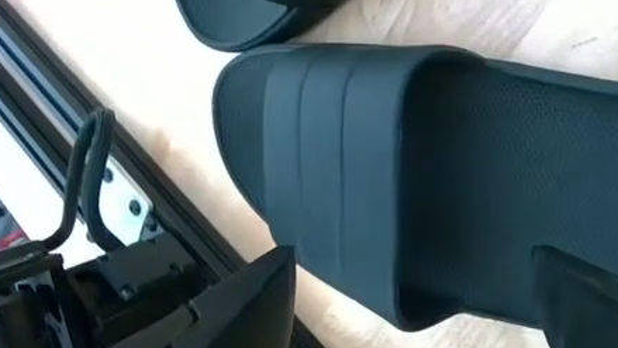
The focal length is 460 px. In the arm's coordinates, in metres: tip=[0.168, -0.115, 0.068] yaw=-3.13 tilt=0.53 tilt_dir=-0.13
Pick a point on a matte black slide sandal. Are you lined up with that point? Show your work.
Matte black slide sandal: at (437, 164)
Spot straight below the gripper: (475, 203)
Gap right in the picture ≈ -0.013 m
Gap up in the picture ≈ 0.012 m
Picture right, in the arm's axes = (cos(yaw), sin(yaw)) = (cos(-3.13), sin(-3.13)) = (-1.000, -0.012)
Picture up, in the arm's axes = (-sin(yaw), cos(yaw)) = (0.012, -1.000)
Move = gap right · picture right + gap up · picture up = -0.013 · (-1.000, -0.012) + 0.012 · (0.012, -1.000) = (0.013, -0.012) m
Goal = tip + move = (0.168, -0.115) + (0.013, -0.012) = (0.181, -0.127) m
Distance to move = √(0.013² + (-0.012)²) = 0.018 m
Lined up (within 0.02 m)? 0.018 < 0.02, so yes
